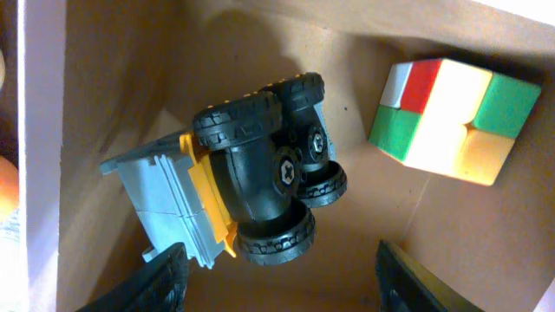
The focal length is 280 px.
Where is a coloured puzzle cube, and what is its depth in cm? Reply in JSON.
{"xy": [455, 107], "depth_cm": 12.7}
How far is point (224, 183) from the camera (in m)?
0.10
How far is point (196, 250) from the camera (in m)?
0.10
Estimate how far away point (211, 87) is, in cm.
16.9
